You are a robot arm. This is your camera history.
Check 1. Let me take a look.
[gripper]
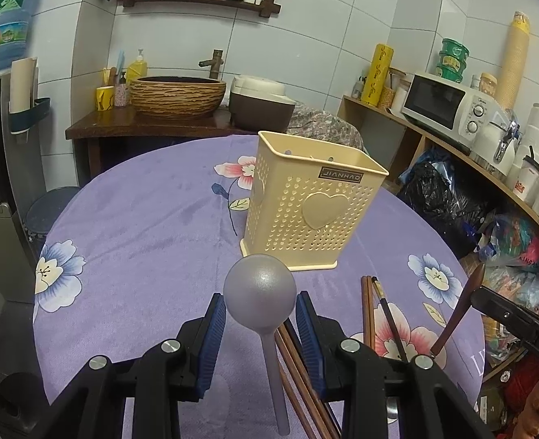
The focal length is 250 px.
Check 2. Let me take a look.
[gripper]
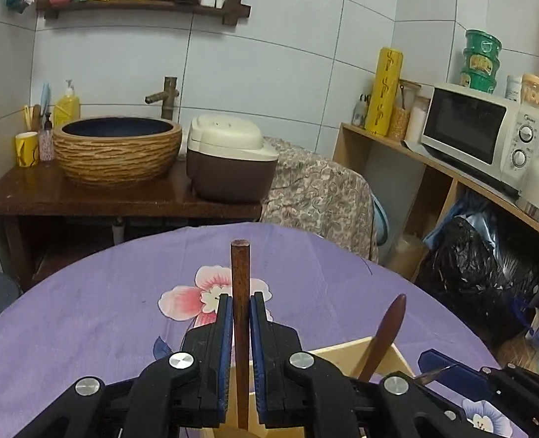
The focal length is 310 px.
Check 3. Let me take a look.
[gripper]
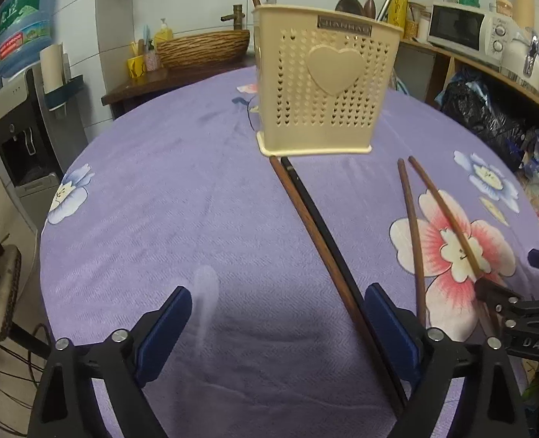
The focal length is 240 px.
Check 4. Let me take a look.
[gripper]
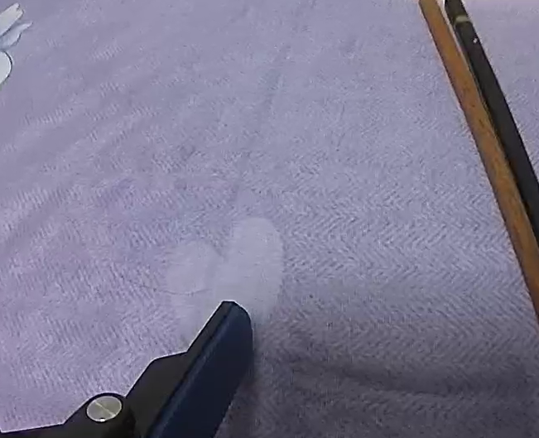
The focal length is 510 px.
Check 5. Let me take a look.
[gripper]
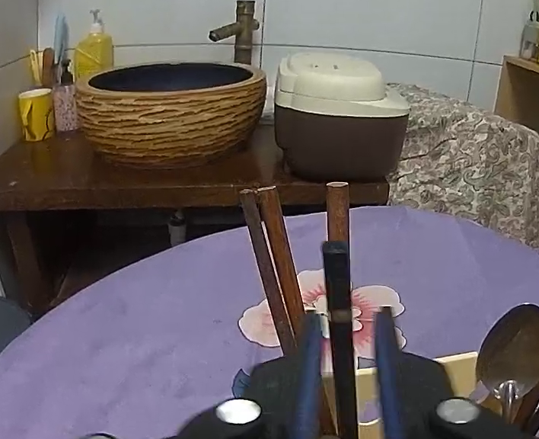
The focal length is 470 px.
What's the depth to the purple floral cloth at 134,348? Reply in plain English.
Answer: Looks like 40.9 centimeters.
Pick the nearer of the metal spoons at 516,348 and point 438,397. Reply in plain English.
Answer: Going with point 438,397.
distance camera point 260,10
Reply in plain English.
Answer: Its depth is about 107.0 centimeters.
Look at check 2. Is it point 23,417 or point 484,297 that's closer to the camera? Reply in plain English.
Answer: Pretty sure it's point 23,417.
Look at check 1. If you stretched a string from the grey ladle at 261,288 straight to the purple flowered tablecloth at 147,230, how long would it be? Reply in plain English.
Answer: They're about 25.9 centimeters apart.
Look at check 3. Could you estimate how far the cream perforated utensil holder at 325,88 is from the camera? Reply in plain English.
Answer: Somewhere near 19.0 centimeters.
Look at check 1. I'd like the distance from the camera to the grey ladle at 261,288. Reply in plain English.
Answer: The depth is 11.1 centimeters.
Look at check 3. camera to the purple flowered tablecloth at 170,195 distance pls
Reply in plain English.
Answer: 19.9 centimeters or so.
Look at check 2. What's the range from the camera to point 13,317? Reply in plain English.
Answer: 27.9 centimeters, roughly.
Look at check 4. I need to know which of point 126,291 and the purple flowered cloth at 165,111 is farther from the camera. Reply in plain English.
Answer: The purple flowered cloth at 165,111.
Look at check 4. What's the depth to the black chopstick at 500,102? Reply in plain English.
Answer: 16.0 centimeters.
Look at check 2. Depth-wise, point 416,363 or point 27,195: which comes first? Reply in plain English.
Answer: The closer one is point 416,363.
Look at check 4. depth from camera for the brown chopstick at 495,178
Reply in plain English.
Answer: It's about 14.3 centimeters away.
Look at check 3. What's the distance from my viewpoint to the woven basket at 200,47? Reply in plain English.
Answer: 62.6 centimeters, roughly.
